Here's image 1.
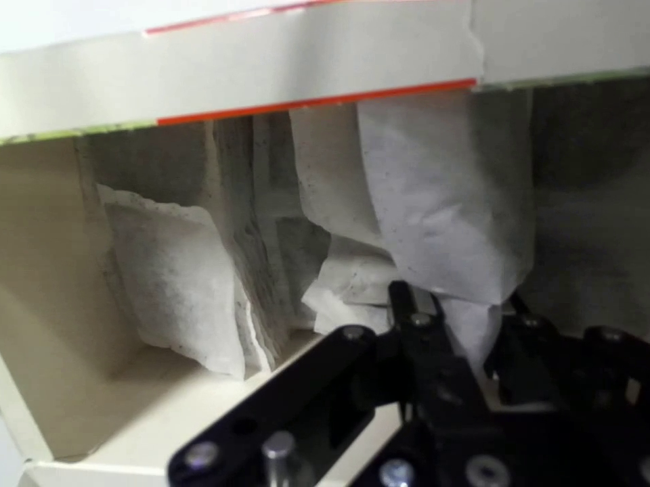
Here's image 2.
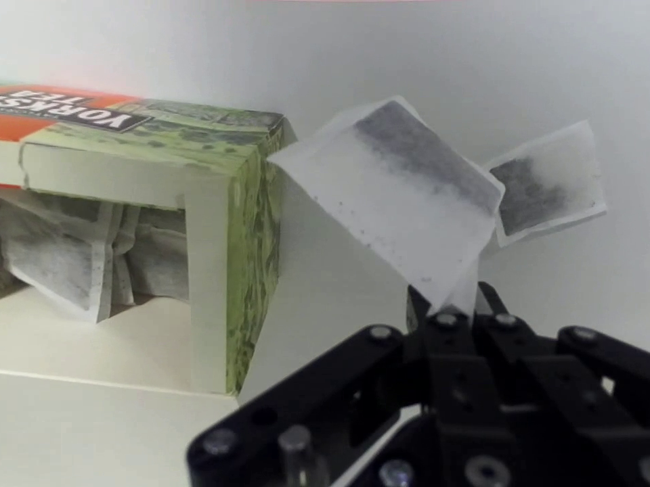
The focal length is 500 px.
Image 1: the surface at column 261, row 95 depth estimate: 105 millimetres.
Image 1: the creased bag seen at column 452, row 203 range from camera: 128 millimetres.
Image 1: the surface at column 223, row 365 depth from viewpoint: 205 millimetres.
